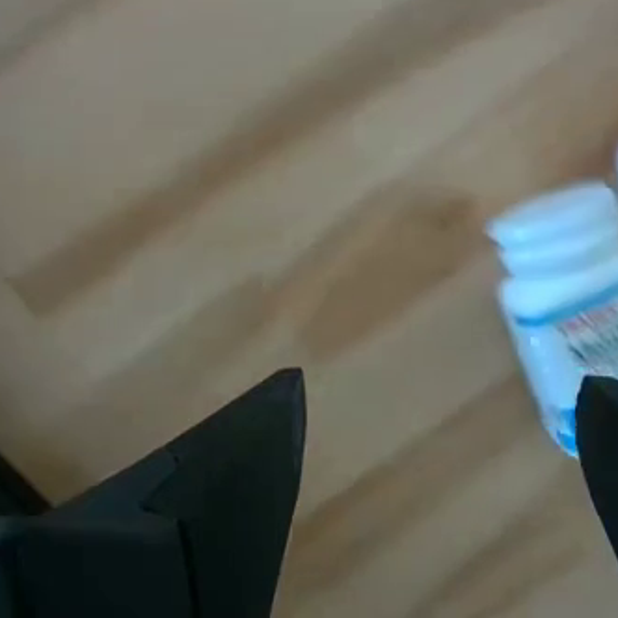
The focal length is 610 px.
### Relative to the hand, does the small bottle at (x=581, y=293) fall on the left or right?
right

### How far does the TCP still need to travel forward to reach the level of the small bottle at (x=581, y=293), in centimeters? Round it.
roughly 8 cm

